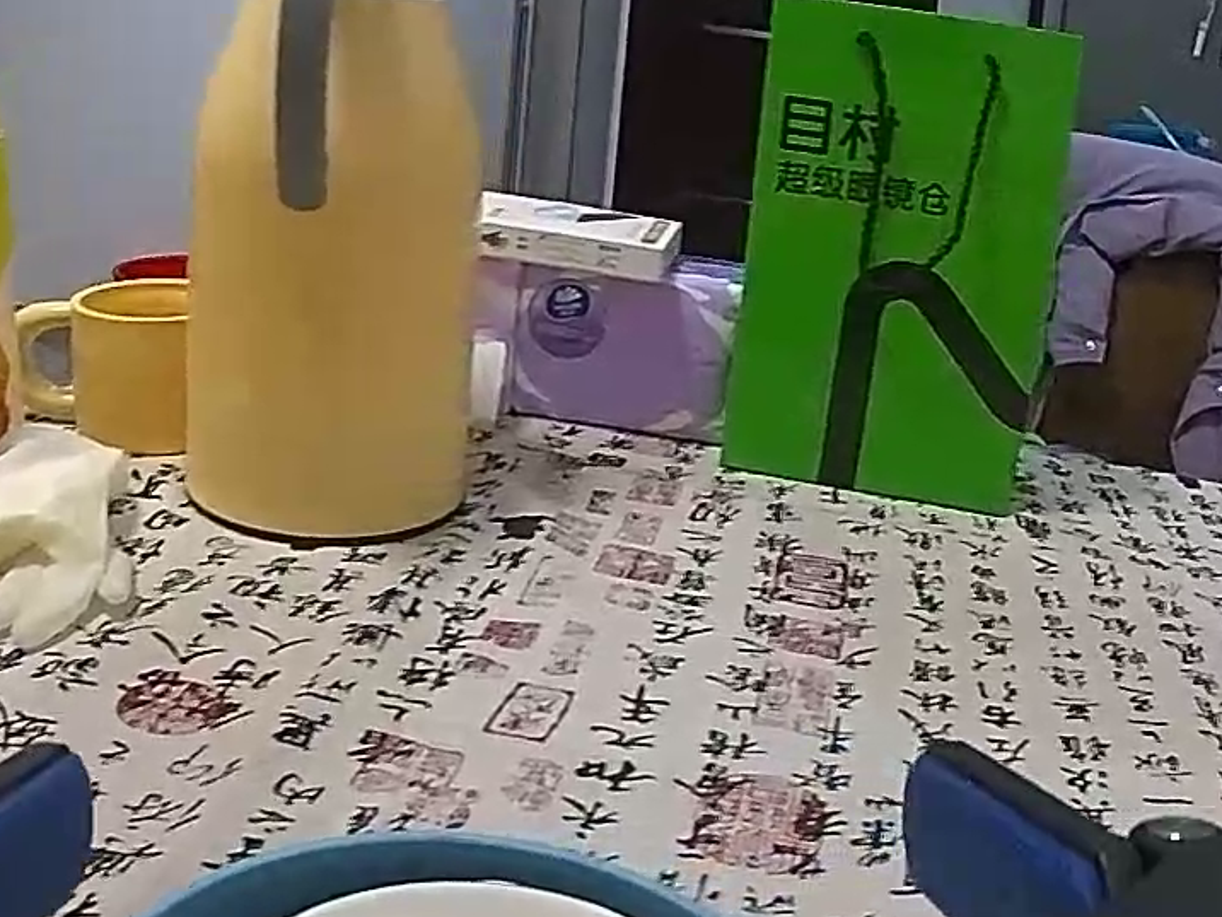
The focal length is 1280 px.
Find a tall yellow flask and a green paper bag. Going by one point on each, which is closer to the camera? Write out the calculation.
Tall yellow flask: at (340, 132), depth ≈ 53.7 cm
Green paper bag: at (910, 163), depth ≈ 66.1 cm
Comparison: 53.7 < 66.1
Answer: tall yellow flask
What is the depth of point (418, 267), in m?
0.57
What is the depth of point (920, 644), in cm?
54.4
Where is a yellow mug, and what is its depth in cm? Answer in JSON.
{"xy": [123, 393], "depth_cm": 68.1}
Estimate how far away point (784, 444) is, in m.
0.72
